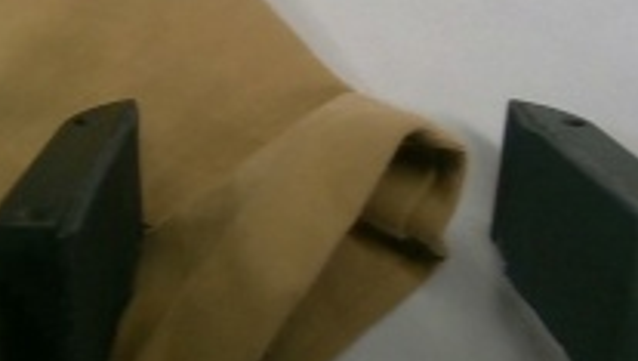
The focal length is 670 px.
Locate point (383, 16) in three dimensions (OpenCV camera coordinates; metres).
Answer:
(0.012, -0.031, 0.126)

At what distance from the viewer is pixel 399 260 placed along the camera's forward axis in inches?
3.65

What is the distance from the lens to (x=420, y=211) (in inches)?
3.54

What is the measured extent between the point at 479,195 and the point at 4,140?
73 mm

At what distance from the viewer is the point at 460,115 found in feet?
0.391

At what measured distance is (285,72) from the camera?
9.8cm

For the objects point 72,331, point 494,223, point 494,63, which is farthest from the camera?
point 494,63

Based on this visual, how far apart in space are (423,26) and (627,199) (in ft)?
0.199

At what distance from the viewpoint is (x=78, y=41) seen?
0.103 metres

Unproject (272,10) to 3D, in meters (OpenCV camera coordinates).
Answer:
(-0.008, -0.030, 0.116)

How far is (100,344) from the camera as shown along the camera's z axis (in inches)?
2.95

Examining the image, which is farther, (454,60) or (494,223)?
(454,60)

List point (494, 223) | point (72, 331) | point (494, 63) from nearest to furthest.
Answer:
1. point (72, 331)
2. point (494, 223)
3. point (494, 63)

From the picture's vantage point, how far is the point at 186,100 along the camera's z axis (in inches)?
3.86

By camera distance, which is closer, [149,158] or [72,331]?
[72,331]

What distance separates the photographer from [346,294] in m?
0.091

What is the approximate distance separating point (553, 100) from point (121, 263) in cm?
7.8

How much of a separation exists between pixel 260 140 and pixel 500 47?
0.169ft

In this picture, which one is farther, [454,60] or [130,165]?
[454,60]

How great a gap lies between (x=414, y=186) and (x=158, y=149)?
0.037 m

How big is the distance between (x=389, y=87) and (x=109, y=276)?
0.210 feet

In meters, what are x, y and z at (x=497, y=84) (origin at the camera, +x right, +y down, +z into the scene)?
(0.031, -0.017, 0.120)

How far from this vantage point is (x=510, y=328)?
0.355 ft
